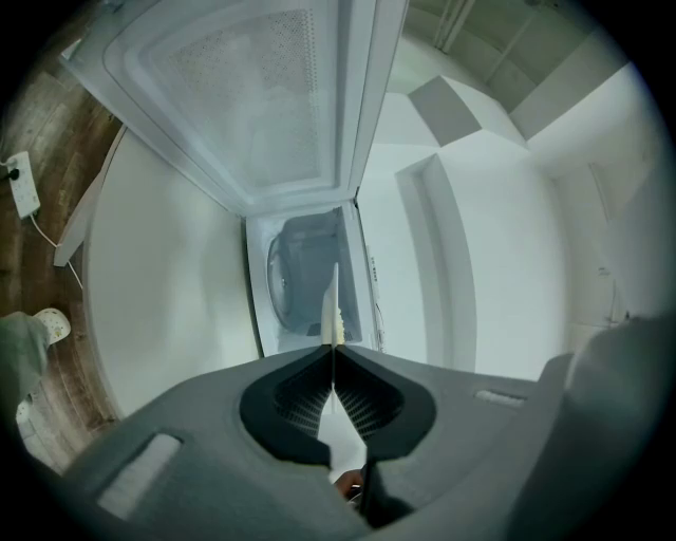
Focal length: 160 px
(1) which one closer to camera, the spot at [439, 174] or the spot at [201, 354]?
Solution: the spot at [201, 354]
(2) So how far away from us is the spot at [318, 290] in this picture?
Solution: 553 mm
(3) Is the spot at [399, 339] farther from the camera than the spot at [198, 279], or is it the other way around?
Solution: the spot at [399, 339]
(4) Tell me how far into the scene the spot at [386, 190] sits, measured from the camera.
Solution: 679 mm
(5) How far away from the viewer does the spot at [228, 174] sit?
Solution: 180 mm
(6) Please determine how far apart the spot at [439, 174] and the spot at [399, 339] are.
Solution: 752 mm
